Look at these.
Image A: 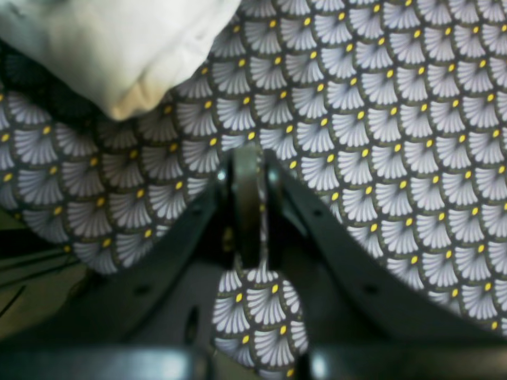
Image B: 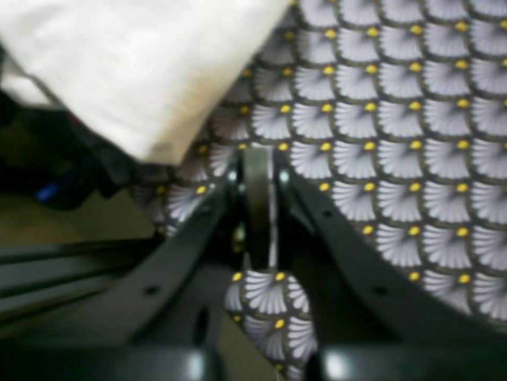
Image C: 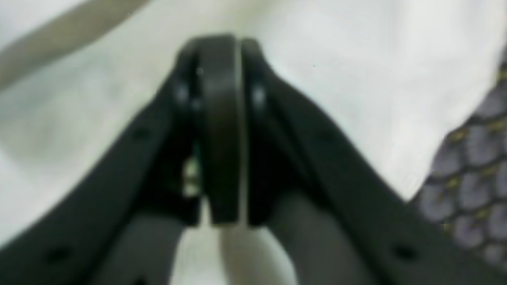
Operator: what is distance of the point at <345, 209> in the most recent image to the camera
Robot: 68 millimeters.
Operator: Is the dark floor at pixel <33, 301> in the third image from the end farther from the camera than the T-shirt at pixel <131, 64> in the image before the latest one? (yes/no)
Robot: Yes.
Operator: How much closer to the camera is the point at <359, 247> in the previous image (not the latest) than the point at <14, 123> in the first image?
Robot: 129 millimeters.
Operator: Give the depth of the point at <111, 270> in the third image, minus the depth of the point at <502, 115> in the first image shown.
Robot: -162 millimeters.
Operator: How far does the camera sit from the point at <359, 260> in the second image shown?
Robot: 66 millimeters.
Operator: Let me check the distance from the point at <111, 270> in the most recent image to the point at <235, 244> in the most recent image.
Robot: 134 millimeters.
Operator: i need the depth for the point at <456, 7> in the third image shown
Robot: 201 millimeters.
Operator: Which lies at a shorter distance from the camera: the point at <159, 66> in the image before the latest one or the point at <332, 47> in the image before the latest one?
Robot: The point at <159, 66> in the image before the latest one.
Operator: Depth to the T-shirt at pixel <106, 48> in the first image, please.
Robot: 164 millimeters.
